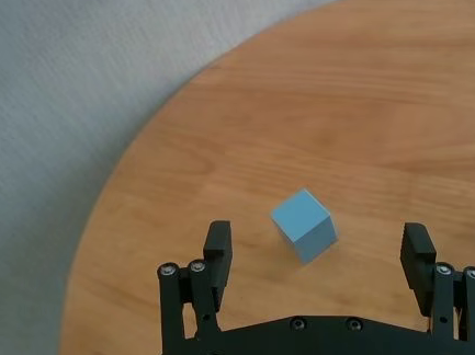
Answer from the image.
The physical width of the light blue building block near <303, 220> comes out to 3.2 centimetres.
